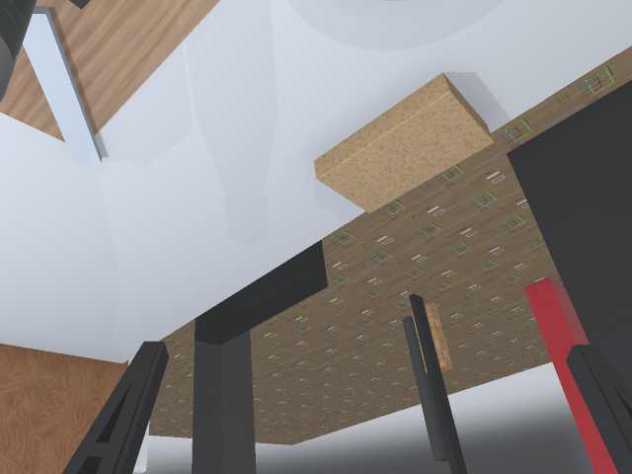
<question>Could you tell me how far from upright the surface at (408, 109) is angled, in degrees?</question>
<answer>0 degrees.</answer>
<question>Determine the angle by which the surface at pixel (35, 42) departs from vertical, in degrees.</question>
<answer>90 degrees.</answer>
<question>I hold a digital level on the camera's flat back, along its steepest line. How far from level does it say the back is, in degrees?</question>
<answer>57 degrees.</answer>
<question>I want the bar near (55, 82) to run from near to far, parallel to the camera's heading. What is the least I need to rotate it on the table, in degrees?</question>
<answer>11 degrees.</answer>
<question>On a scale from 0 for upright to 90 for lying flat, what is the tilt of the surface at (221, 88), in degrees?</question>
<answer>90 degrees.</answer>
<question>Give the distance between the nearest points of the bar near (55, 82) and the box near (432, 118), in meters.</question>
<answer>0.213 m.</answer>
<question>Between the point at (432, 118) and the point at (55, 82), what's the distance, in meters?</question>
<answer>0.324 m.</answer>
